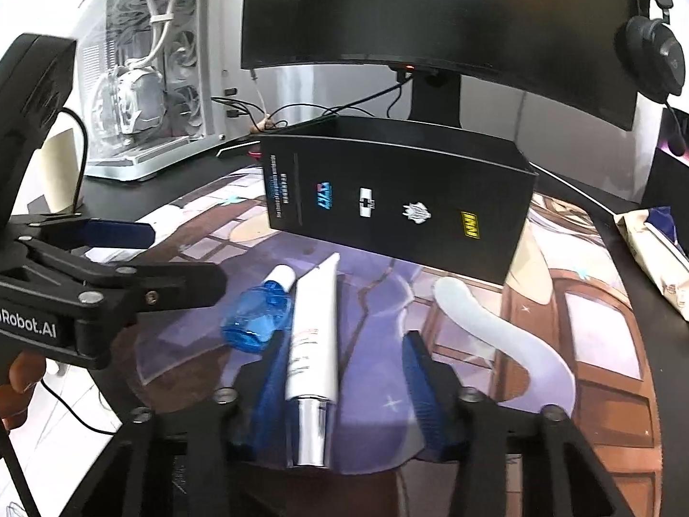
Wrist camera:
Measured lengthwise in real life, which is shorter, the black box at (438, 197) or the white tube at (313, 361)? the white tube
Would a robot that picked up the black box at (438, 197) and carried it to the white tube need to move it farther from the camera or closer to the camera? closer
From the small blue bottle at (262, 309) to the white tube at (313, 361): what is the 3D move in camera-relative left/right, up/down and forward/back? 27 mm right; 14 mm down; 31 mm back
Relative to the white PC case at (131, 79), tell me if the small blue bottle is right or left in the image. right
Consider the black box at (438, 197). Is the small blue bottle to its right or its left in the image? left
